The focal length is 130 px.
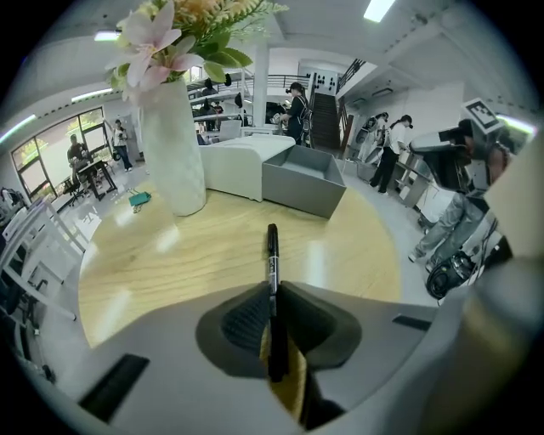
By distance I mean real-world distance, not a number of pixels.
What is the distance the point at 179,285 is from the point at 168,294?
0.045 feet

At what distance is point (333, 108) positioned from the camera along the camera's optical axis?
424.7 centimetres

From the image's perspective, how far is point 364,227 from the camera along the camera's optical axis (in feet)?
0.594

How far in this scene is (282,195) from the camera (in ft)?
0.633

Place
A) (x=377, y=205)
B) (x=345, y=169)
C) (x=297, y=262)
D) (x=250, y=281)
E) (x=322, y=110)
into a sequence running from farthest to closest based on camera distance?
(x=322, y=110)
(x=345, y=169)
(x=377, y=205)
(x=297, y=262)
(x=250, y=281)

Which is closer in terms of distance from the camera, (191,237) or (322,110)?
(191,237)

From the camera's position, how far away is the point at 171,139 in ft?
0.338

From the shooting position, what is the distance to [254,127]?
1.868 m

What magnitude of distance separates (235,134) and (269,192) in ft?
8.391

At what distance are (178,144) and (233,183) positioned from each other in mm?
105

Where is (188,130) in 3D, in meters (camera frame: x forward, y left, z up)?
(0.115, 0.098, 0.102)

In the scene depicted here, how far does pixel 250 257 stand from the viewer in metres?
0.131

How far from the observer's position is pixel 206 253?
13.0cm

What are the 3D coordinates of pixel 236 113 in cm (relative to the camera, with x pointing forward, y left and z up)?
(200.4, 69.1, 201.5)

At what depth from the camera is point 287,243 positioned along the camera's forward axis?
15.0 centimetres

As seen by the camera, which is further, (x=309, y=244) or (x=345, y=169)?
(x=345, y=169)

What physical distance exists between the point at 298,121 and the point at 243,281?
7.685ft

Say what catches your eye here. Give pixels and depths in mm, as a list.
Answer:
- box (304, 182): 168 mm
